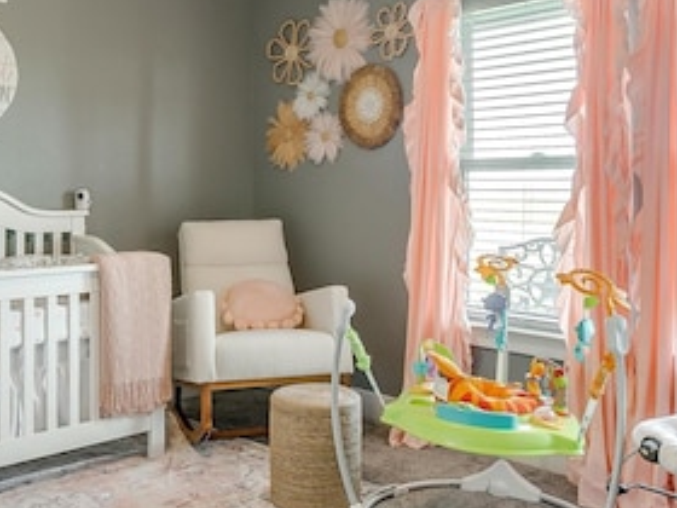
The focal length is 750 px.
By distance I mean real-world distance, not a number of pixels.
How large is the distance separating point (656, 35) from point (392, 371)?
1.96 metres

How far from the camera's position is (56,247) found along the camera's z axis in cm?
350

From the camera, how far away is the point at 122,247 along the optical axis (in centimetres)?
386

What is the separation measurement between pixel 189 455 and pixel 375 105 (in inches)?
73.5

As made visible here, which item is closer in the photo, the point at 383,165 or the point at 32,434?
the point at 32,434

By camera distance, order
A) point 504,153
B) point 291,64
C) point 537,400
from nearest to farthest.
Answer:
1. point 537,400
2. point 504,153
3. point 291,64

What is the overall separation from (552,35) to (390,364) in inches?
68.1

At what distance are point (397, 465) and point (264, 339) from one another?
768 millimetres

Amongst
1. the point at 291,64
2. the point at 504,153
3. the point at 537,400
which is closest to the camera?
the point at 537,400

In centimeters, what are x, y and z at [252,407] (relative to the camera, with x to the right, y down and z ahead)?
(-45, 78, 390)

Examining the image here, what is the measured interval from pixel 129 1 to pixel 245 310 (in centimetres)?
174

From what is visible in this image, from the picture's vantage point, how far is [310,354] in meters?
3.39

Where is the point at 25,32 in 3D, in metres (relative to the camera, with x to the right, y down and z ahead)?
(-1.49, -1.05, 3.41)

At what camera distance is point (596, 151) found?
2859mm

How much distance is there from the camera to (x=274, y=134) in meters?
4.24

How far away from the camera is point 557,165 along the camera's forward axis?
3199 mm

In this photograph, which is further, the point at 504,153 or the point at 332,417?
the point at 504,153

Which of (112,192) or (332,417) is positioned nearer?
(332,417)

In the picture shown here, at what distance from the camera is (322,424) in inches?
104

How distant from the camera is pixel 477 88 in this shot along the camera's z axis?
11.3ft

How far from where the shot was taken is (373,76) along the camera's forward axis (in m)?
3.73

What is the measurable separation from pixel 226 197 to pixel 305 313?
1014mm

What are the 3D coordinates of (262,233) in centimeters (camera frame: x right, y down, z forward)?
(-42, -12, 402)
